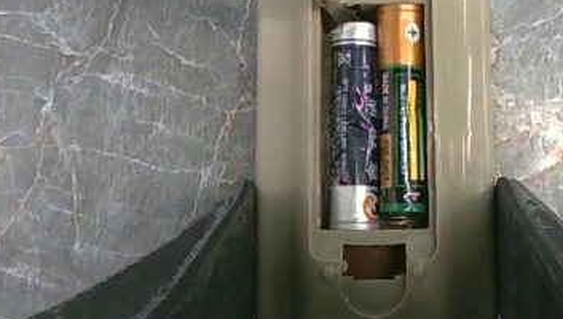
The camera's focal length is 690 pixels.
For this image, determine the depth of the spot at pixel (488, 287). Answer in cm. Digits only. 13.3
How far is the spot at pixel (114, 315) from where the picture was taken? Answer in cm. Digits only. 8.5
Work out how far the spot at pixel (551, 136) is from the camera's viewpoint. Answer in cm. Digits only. 15.0
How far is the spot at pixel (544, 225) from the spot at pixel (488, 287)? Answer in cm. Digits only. 2.7
